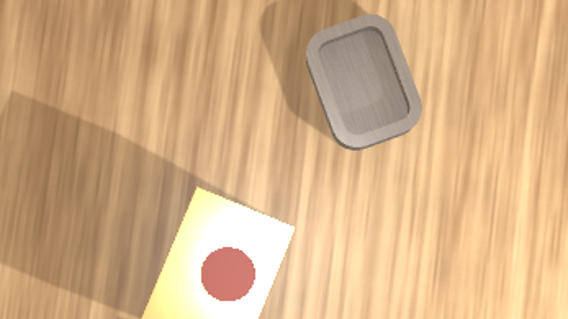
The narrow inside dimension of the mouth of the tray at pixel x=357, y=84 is 4.6 cm.
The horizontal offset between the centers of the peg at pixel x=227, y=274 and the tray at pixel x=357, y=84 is 15.4 cm.
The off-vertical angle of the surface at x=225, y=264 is 90°.
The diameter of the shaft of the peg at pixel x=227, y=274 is 3.3 cm.
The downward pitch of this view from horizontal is 84°.
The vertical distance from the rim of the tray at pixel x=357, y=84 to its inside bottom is 1.3 cm.
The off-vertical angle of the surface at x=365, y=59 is 90°.
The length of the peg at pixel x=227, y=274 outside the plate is 0.9 cm.
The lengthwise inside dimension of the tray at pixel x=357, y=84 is 6.7 cm.
